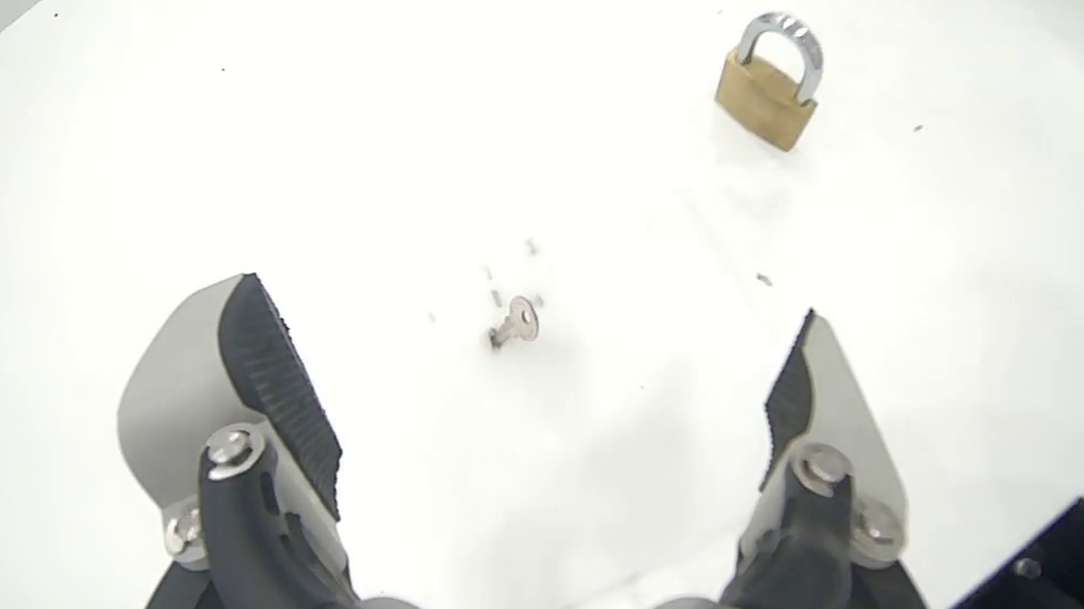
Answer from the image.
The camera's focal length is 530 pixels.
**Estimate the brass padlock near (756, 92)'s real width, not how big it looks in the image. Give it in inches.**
About 1.6in, judging by the image.

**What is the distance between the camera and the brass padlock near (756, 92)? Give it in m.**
Somewhere near 0.226m.

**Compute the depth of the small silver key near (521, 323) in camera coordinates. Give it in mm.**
Roughly 232mm from the viewpoint.

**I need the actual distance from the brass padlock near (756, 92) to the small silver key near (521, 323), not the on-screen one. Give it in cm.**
About 14.3cm, straight-line.

